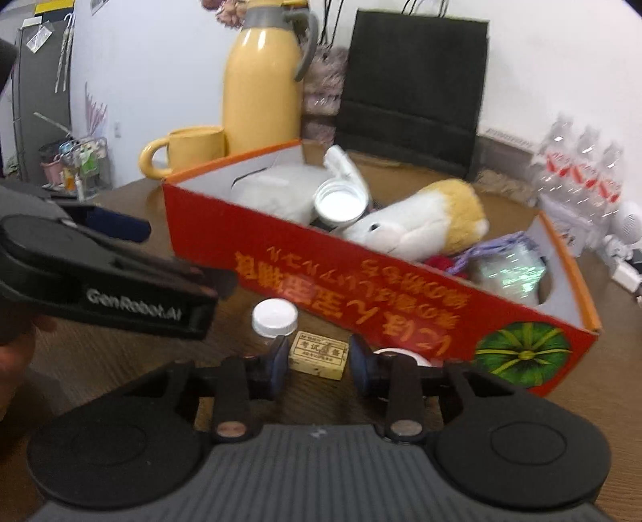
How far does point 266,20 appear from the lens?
0.355 metres

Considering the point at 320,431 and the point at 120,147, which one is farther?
the point at 120,147

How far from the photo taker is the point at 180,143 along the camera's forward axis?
1.264ft

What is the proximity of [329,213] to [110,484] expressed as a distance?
22.3 cm

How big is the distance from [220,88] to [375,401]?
3.067ft

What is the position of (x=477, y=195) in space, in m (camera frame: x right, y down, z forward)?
(0.185, -0.085, 0.309)

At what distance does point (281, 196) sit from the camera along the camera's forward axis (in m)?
0.232

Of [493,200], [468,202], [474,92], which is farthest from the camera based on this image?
[474,92]

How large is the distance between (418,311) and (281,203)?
134 millimetres

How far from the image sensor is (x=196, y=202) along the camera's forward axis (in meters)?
0.205

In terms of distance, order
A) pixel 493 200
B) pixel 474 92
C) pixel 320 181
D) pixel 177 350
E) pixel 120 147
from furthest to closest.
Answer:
pixel 120 147, pixel 474 92, pixel 493 200, pixel 320 181, pixel 177 350

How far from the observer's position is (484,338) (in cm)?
14.4

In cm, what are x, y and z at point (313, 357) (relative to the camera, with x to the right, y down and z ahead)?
(-0.3, 4.4, 14.4)

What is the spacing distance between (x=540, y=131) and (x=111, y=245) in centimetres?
64.7

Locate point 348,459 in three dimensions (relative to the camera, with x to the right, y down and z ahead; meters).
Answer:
(0.005, 0.035, 0.047)

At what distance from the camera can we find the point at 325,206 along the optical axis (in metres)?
0.238

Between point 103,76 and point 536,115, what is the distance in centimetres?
199.3

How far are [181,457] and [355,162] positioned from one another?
0.373 m

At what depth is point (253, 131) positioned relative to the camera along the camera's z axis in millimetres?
440

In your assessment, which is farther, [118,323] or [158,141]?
[158,141]

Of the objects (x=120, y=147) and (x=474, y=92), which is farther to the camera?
(x=120, y=147)

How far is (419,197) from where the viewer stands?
0.216 metres

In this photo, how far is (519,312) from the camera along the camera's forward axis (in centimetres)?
12.7
